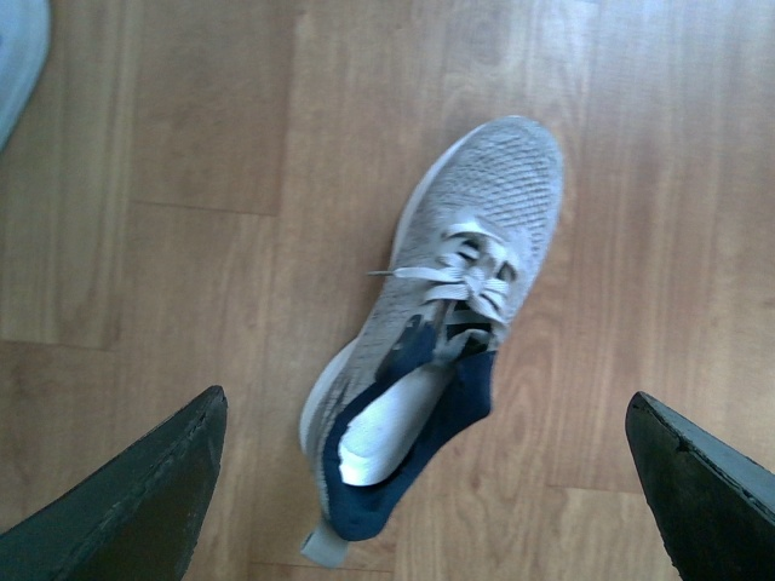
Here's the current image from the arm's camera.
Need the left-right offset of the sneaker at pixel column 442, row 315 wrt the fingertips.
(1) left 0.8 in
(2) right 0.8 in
(2) right 0.8 in
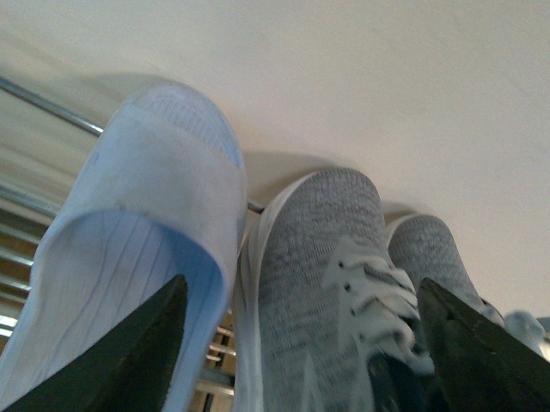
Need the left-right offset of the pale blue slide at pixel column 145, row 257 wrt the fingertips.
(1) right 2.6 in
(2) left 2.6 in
(2) left 2.6 in
